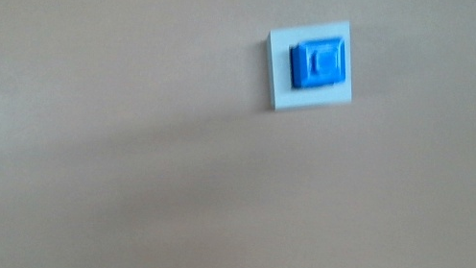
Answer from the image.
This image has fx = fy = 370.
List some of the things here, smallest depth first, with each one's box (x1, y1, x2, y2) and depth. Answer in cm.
1. blue plastic block: [268, 22, 351, 110], 41.8 cm
2. light blue square block: [267, 21, 352, 110], 44.8 cm

